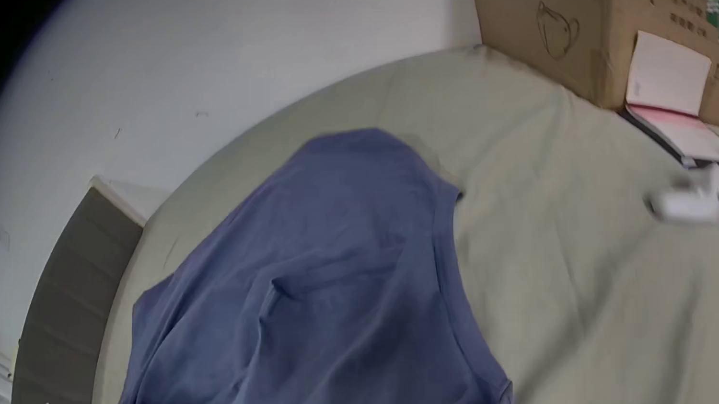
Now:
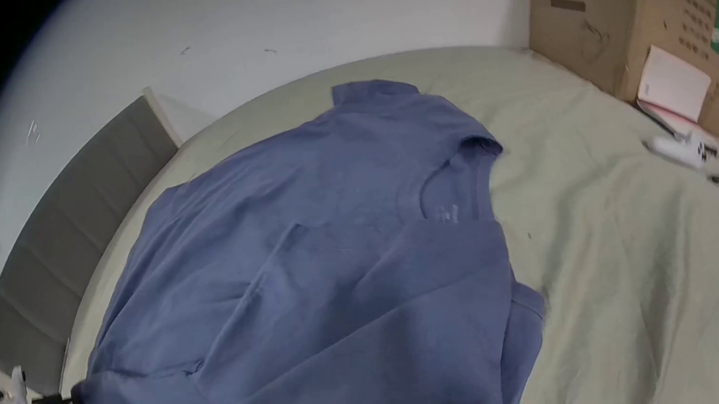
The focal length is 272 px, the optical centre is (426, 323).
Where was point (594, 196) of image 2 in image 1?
[562, 384]
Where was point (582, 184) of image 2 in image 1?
[546, 363]
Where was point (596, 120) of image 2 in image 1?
[577, 176]
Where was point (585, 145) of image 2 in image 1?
[562, 252]
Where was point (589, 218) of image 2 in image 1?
out of view
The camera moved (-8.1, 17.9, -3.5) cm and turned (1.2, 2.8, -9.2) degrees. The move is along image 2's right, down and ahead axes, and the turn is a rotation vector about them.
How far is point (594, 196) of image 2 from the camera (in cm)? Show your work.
Same point in image 1: (562, 384)
Lens distortion: too large to triangulate
Depth by eye ≈ 20.6 cm
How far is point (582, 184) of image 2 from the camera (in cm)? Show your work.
Same point in image 1: (546, 363)
Lens distortion: too large to triangulate
Depth by eye ≈ 21.4 cm
